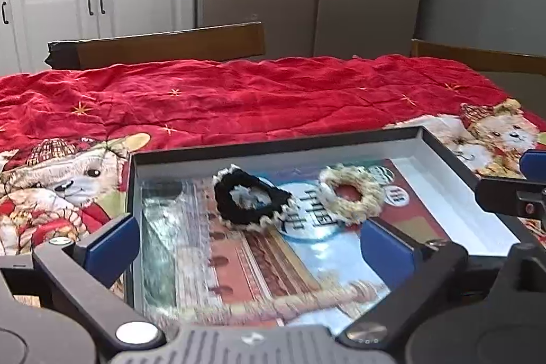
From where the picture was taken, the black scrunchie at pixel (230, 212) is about 12.7 in away.
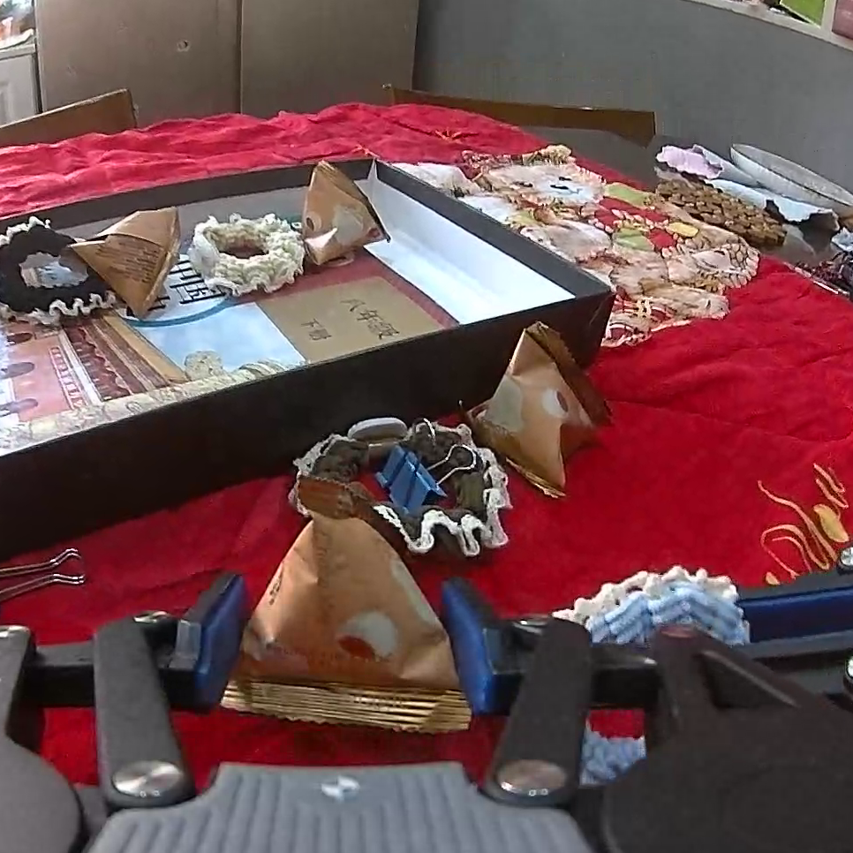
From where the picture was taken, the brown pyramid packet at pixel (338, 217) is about 13.6 in away.
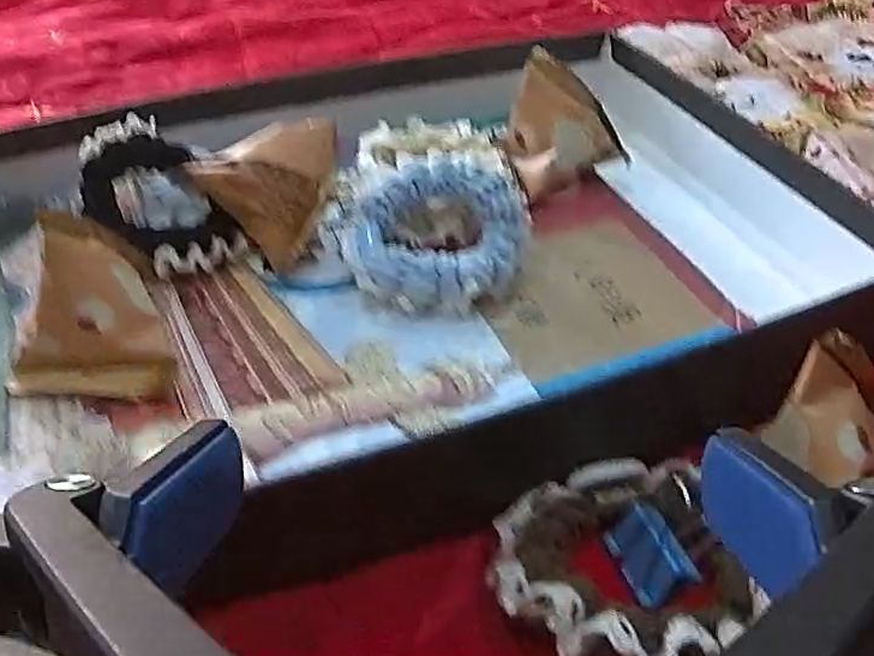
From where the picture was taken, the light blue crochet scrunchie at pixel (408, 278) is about 11.4 in away.
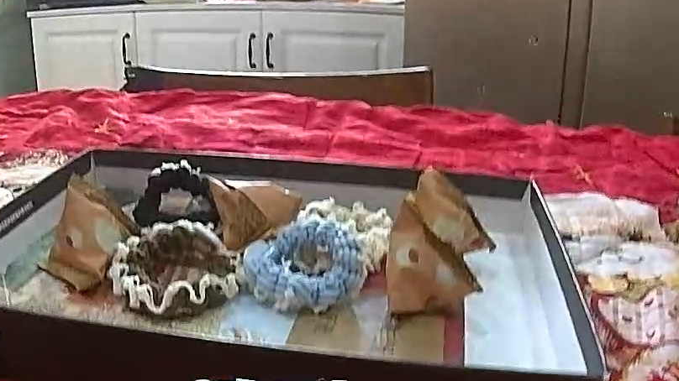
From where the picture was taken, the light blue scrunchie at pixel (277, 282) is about 12.3 in away.
